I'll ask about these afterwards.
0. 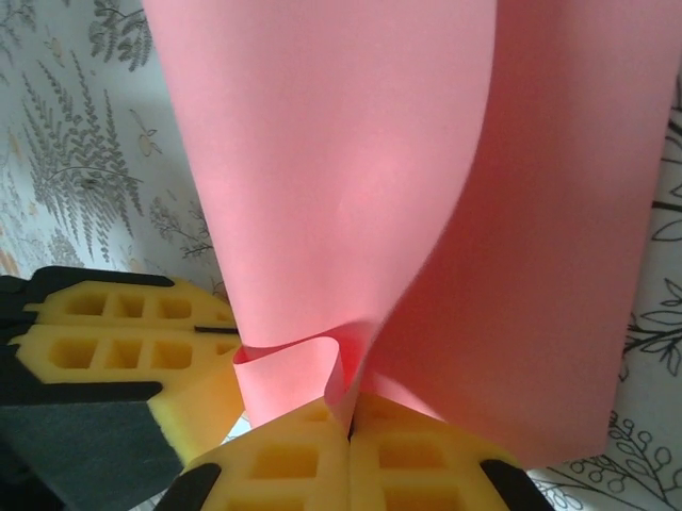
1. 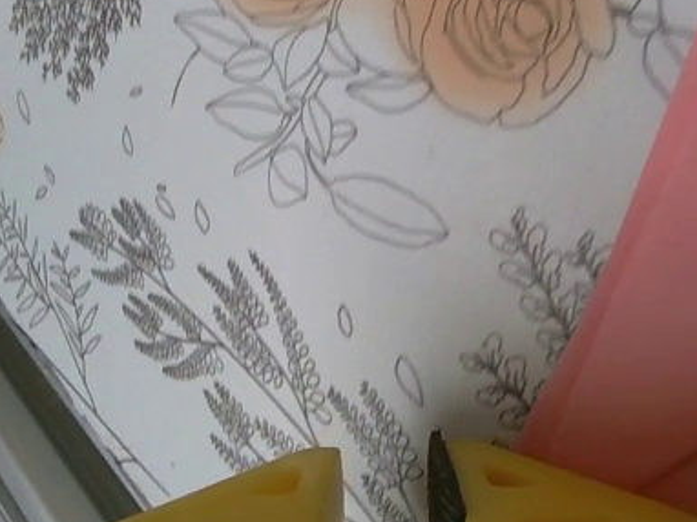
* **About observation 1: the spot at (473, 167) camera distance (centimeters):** 8.9
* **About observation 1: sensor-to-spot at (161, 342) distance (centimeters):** 13.6
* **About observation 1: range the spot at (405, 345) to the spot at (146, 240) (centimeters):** 6.0
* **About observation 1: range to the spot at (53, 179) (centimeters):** 15.4
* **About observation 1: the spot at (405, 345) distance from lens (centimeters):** 10.0
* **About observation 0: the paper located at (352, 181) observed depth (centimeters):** 8.2
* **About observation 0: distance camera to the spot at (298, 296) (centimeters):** 9.5
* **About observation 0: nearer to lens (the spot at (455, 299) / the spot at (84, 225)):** spot at (455, 299)
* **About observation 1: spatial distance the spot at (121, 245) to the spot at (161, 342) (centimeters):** 2.1
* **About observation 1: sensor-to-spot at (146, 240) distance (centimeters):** 13.5
